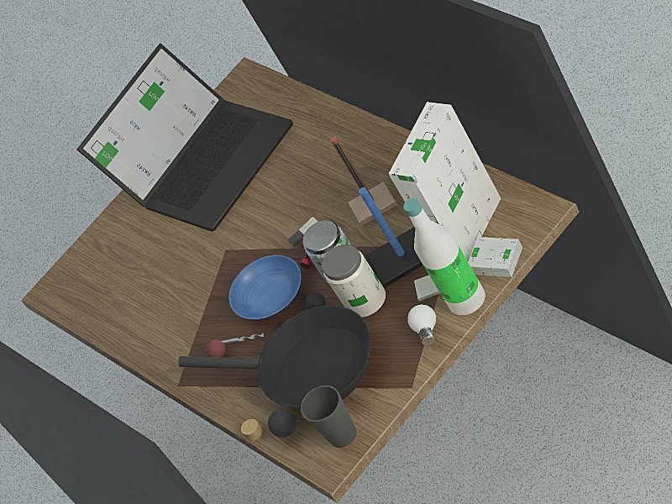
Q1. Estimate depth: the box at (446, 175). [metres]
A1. 3.99

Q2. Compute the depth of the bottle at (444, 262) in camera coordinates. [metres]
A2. 3.91

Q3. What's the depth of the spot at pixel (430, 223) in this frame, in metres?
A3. 3.88

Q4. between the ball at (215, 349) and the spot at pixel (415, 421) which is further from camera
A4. spot at pixel (415, 421)

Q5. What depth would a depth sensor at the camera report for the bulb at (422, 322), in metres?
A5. 4.00

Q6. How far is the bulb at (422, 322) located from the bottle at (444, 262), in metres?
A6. 0.15

